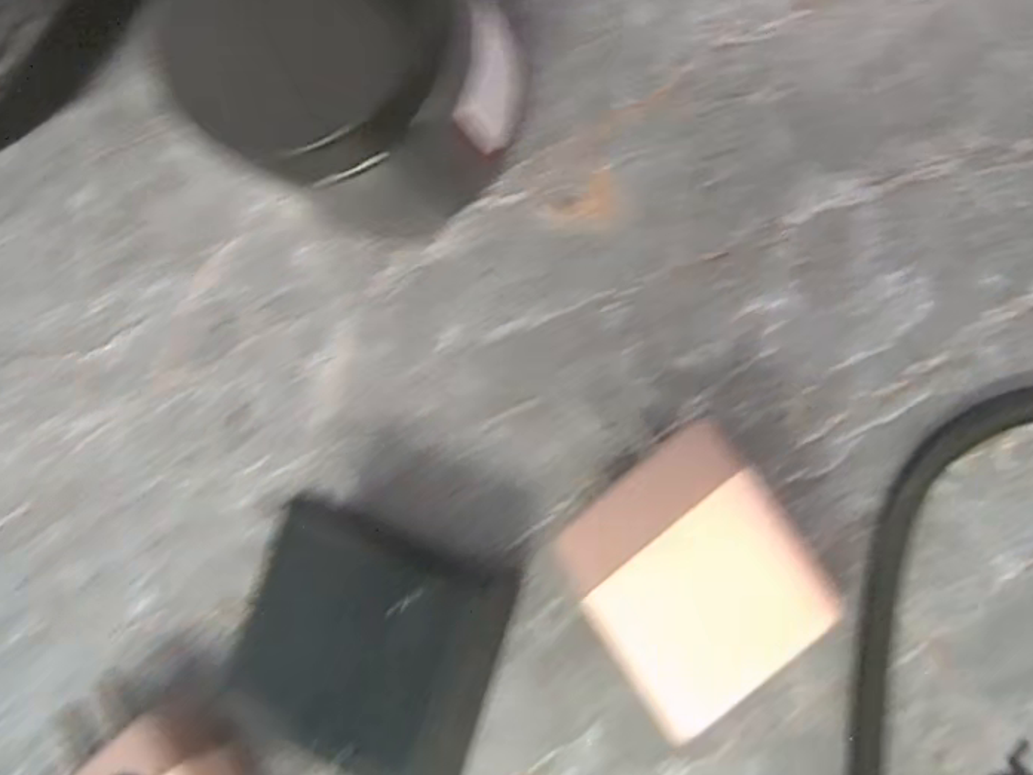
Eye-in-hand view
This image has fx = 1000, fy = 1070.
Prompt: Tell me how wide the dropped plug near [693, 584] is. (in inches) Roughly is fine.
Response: 2 in

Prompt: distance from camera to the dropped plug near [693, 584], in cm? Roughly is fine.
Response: 20 cm

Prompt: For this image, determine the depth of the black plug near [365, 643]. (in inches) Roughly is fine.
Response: 8 in

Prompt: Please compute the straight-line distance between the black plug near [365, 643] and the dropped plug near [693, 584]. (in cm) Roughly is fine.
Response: 7 cm

